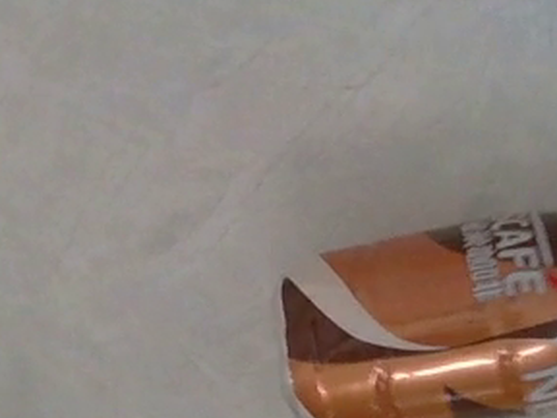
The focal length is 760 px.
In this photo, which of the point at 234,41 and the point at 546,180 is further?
the point at 234,41

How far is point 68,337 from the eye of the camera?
0.326 m

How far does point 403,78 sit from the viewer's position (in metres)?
0.269

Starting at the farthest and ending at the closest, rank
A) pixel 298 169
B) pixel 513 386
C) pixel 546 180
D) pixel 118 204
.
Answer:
pixel 118 204 → pixel 298 169 → pixel 546 180 → pixel 513 386

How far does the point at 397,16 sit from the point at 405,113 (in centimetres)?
3.3

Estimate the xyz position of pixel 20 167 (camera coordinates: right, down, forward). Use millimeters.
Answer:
(-116, -19, 337)

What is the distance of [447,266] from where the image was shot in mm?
212

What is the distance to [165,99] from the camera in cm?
30.7

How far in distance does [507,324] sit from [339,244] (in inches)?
3.45

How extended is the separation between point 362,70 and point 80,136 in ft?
0.409

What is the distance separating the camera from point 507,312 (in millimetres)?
200

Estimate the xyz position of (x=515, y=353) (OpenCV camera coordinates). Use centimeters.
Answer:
(6.1, 3.7, 19.7)

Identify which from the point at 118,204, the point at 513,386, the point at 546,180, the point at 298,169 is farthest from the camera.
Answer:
the point at 118,204

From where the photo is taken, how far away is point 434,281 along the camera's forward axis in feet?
0.688

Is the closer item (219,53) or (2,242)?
(219,53)

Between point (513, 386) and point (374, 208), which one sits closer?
point (513, 386)

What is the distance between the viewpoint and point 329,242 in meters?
0.278

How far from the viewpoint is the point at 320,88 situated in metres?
0.281

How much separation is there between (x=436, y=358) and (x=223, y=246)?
0.379ft

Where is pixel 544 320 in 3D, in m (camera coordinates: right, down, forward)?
(0.068, 0.029, 0.197)

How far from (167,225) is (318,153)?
2.72 inches

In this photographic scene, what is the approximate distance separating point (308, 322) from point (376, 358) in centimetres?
2.2

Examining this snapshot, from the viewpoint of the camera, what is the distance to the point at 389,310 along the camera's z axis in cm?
20.9
